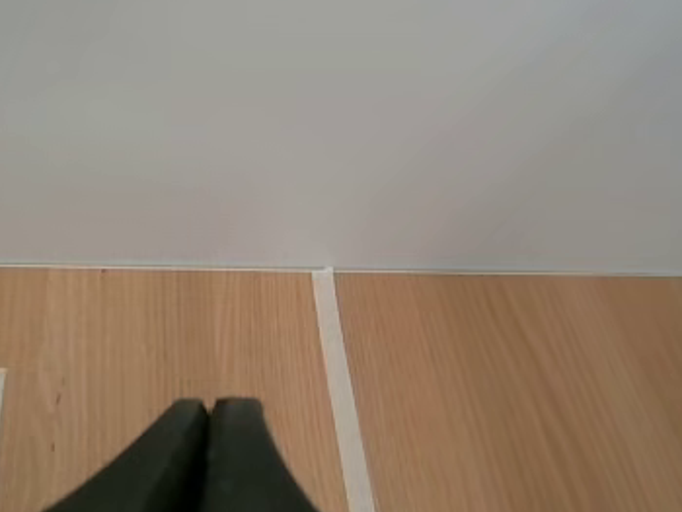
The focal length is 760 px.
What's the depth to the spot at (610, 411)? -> approximately 40.8 cm
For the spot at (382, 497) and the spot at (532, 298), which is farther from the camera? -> the spot at (532, 298)
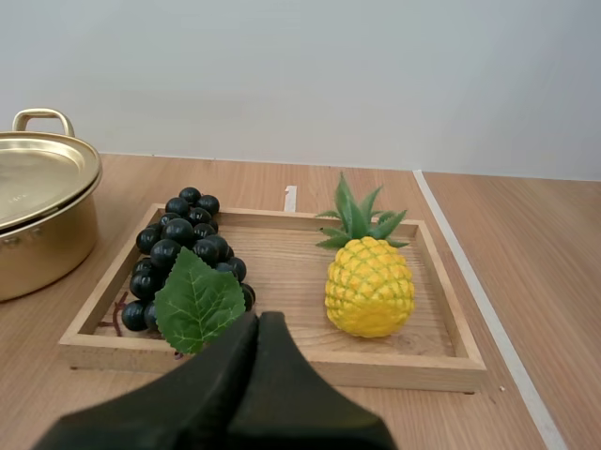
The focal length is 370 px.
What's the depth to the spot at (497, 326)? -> approximately 28.1 cm
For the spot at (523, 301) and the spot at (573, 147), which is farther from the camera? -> the spot at (573, 147)
